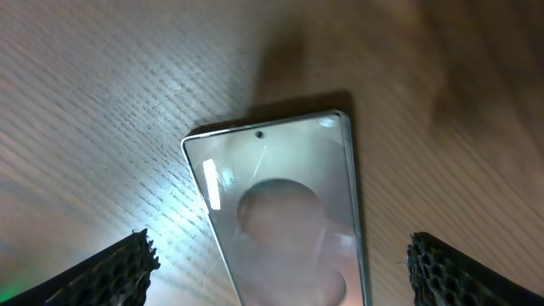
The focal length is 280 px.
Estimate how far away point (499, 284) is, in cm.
6.8
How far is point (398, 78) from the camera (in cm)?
12.2
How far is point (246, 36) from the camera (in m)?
0.12
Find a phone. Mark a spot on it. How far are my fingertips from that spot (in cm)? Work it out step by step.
Where the fingertips would meet: at (271, 251), depth ≈ 9.5 cm
Phone: at (273, 169), depth ≈ 13.4 cm
Forward = object depth - fingertip depth = 13.4 - 9.5 = 3.9 cm
Right of the fingertips ≈ 0.0 cm
Down from the fingertips ≈ -2.6 cm
Straight-line distance = √(forward² + right² + down²) = √(3.9² + 0.0² + (-2.6)²) = 4.7 cm
